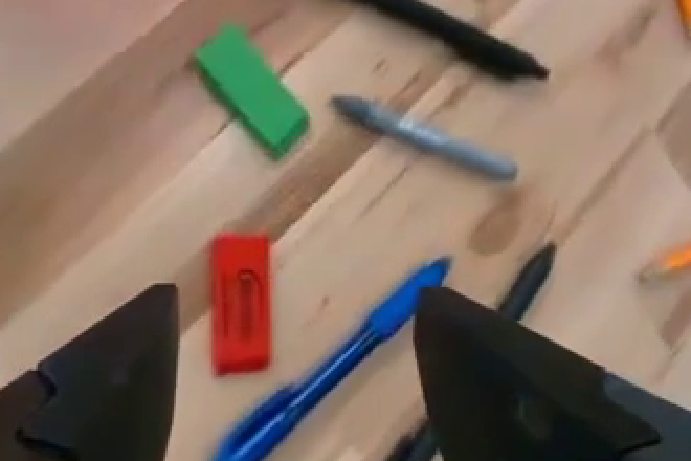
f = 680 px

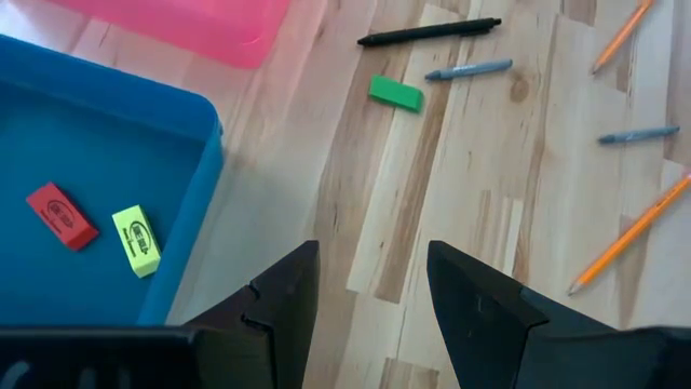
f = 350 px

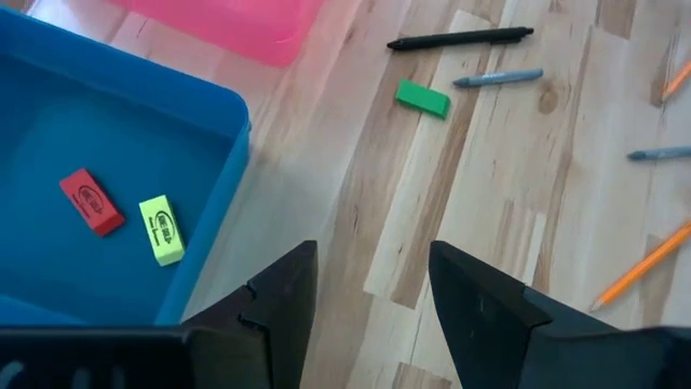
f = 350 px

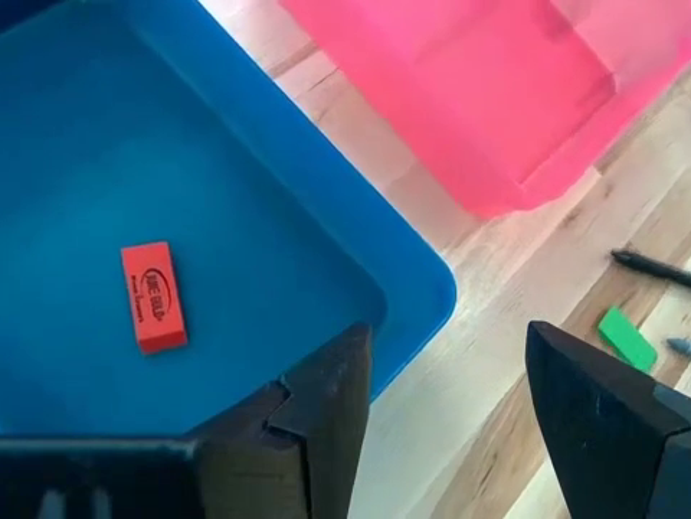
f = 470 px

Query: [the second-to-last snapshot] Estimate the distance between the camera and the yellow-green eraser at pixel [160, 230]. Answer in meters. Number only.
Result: 0.255
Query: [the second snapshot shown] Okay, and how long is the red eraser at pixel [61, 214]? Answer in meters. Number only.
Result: 0.053
